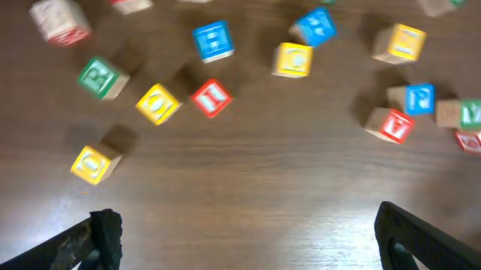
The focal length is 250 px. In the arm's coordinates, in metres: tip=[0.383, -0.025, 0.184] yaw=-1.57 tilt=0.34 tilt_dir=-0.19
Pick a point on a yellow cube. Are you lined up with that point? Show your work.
Yellow cube: at (157, 103)
Spot straight below the gripper: (228, 144)
Error right in the image ≈ -0.072 m
Error up in the image ≈ 0.047 m
Image right, in the arm's axes = (cos(yaw), sin(yaw)) = (cos(-1.57), sin(-1.57)) = (0.001, -1.000)
Image up, in the arm's axes = (-sin(yaw), cos(yaw)) = (1.000, 0.001)
Move = error right × image right + error up × image up = -0.072 × (0.001, -1.000) + 0.047 × (1.000, 0.001) = (0.047, 0.072) m
Goal = tip + move = (0.383, -0.025) + (0.047, 0.072) = (0.430, 0.047) m
Distance to move = √(0.047² + 0.072²) = 0.086 m
Lined up (within 0.02 m)? 0.086 ≥ 0.02, so no
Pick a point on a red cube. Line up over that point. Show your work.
Red cube: at (212, 97)
Spot straight below the gripper: (228, 144)
Error right in the image ≈ -0.017 m
Error up in the image ≈ 0.052 m
Image right, in the arm's axes = (cos(yaw), sin(yaw)) = (cos(-1.57), sin(-1.57)) = (0.001, -1.000)
Image up, in the arm's axes = (-sin(yaw), cos(yaw)) = (1.000, 0.001)
Move = error right × image right + error up × image up = -0.017 × (0.001, -1.000) + 0.052 × (1.000, 0.001) = (0.052, 0.017) m
Goal = tip + move = (0.383, -0.025) + (0.052, 0.017) = (0.435, -0.008) m
Distance to move = √(0.052² + 0.017²) = 0.055 m
Lined up to begin with (within 0.02 m)? 0.055 ≥ 0.02, so no
